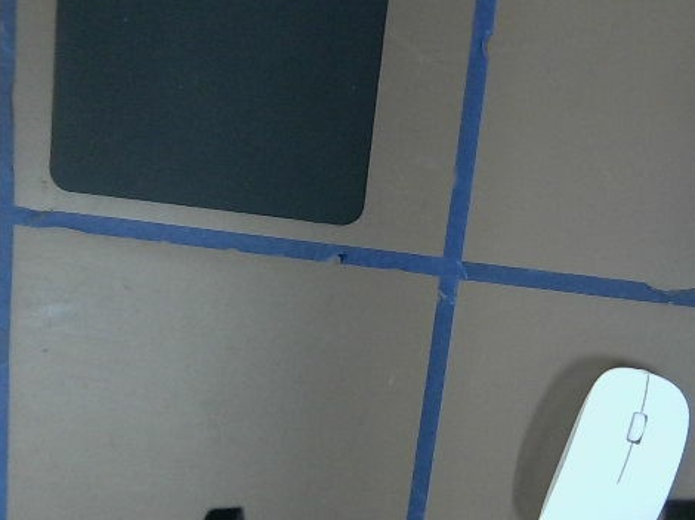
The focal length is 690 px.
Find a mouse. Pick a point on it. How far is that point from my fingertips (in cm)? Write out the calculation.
Where the fingertips would meet: pixel (449, 519), depth: about 16.0 cm
Mouse: pixel (614, 474), depth: about 35.6 cm
Ahead = object depth - fingertip depth = 35.6 - 16.0 = 19.6 cm
Right of the fingertips: about 9.9 cm
Down from the fingertips: about 4.8 cm
Straight-line distance = sqrt(ahead^2 + right^2 + down^2) = sqrt(19.6^2 + 9.9^2 + 4.8^2) = 22.5 cm
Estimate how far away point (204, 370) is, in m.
0.38
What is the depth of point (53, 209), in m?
0.36
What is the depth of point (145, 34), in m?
0.34
